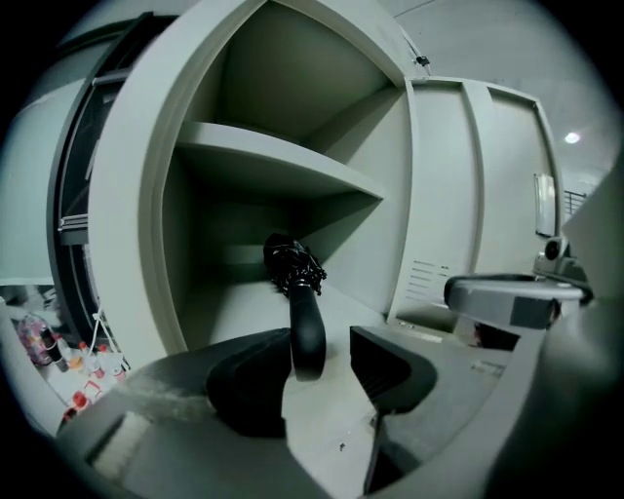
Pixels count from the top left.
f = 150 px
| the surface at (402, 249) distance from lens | 19.7 centimetres |
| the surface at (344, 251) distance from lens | 29.4 centimetres |
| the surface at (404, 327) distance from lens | 18.1 centimetres |
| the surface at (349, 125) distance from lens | 26.2 centimetres |
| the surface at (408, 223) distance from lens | 17.5 centimetres |
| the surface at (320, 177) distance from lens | 16.7 centimetres |
